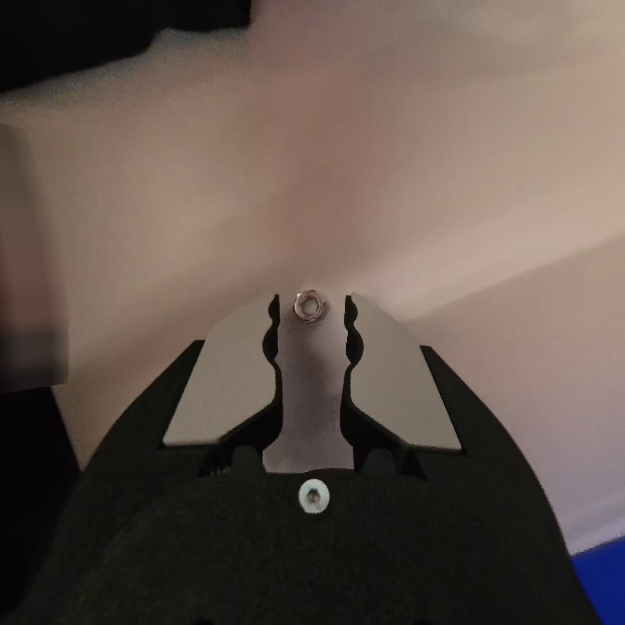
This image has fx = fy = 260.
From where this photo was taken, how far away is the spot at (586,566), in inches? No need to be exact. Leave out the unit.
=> 5
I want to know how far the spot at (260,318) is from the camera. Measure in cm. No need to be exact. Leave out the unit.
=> 10
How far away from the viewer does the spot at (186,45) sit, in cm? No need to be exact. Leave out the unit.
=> 16
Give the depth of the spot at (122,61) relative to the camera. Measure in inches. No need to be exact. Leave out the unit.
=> 6
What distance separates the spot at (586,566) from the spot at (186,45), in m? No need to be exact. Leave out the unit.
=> 0.36
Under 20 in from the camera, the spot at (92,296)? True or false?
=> true
